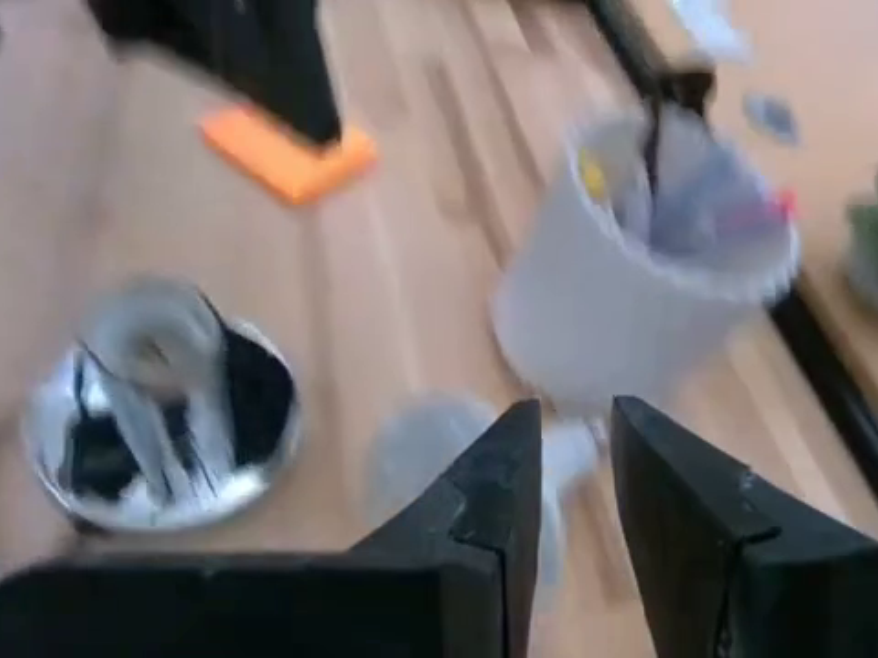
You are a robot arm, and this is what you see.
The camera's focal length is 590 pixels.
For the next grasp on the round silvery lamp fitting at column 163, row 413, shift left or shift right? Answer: left
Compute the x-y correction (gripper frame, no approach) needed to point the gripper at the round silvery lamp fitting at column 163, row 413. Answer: 14.8 centimetres to the left, 5.3 centimetres down
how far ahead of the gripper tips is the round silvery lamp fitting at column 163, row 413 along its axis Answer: 10.1 centimetres
